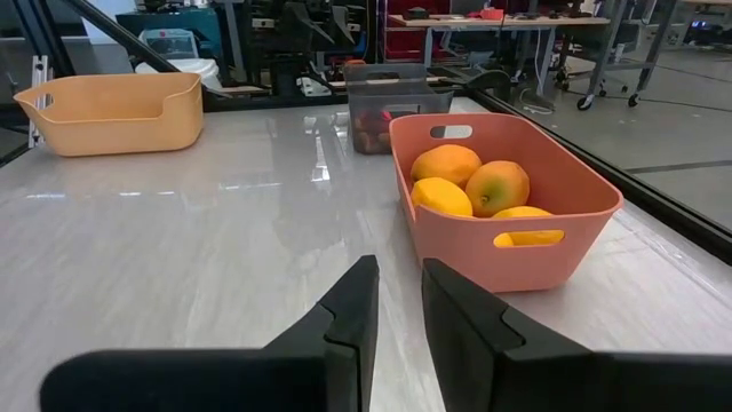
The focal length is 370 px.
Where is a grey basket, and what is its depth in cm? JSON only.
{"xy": [395, 102], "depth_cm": 48.1}
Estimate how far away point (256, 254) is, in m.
0.325
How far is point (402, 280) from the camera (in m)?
0.298
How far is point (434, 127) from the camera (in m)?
0.401
